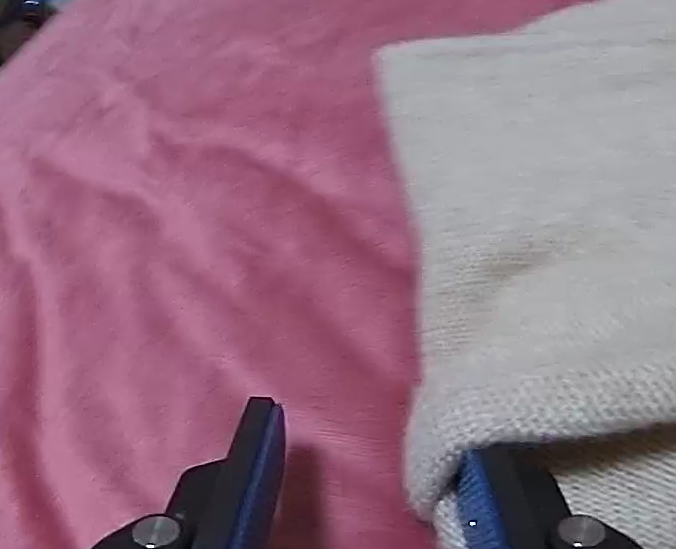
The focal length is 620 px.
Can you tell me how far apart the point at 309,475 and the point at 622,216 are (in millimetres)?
87

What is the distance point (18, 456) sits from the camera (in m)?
0.16

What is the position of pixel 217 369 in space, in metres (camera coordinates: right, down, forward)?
(-0.032, 0.025, 0.156)

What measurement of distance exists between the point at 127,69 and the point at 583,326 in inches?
12.12

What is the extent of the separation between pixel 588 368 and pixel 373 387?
56 millimetres

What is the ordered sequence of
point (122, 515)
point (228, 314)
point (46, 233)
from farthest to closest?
1. point (46, 233)
2. point (228, 314)
3. point (122, 515)

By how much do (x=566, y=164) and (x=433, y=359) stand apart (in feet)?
0.19

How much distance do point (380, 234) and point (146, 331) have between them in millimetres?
74

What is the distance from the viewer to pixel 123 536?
7.5 cm

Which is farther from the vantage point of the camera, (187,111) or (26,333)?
(187,111)

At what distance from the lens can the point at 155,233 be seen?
206 millimetres

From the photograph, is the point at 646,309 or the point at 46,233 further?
the point at 46,233

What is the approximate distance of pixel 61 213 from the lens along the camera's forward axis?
240mm

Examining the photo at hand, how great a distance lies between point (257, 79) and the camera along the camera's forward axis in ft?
0.85

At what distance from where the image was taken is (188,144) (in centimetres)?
23.8

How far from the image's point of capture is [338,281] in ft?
0.54

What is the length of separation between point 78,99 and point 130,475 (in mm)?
254

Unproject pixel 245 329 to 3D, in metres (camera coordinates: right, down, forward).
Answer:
(-0.025, 0.015, 0.163)

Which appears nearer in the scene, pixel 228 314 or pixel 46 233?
pixel 228 314

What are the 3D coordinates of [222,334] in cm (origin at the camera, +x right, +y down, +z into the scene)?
(-3.2, 1.7, 16.4)

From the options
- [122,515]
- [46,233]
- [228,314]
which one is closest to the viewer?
[122,515]

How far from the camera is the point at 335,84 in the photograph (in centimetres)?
23.2

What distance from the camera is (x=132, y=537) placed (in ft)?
0.25
